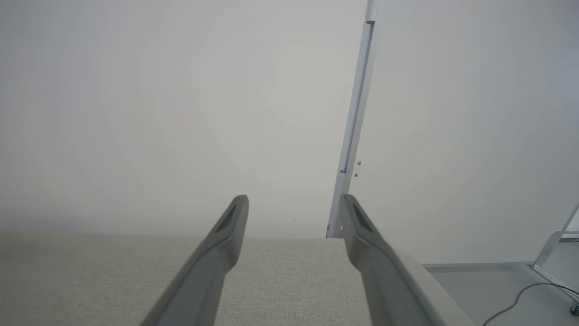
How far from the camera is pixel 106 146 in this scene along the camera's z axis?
508 mm

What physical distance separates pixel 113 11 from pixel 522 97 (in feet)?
3.58

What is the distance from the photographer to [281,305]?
0.31m

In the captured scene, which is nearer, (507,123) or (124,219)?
(124,219)

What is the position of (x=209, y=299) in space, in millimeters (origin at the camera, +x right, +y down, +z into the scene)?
(-24, 43, 68)

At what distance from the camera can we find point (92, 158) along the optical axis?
512 mm

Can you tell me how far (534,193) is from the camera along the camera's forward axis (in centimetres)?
78.7

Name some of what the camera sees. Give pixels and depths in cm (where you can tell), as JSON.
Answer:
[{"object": "cable", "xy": [519, 296]}, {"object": "cushion", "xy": [289, 281], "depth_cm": 35.6}]

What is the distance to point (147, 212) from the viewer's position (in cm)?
57.4

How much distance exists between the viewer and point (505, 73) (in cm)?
61.7

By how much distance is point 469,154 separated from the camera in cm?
69.7

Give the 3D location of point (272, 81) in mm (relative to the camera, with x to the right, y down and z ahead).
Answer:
(-34, -185, 510)

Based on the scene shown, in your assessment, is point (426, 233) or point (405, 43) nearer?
point (405, 43)

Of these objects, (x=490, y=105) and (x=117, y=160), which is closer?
(x=117, y=160)

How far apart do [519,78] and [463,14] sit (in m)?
0.28

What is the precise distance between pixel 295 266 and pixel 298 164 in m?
0.26

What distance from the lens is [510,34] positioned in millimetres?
577

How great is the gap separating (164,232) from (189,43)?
18.73 inches
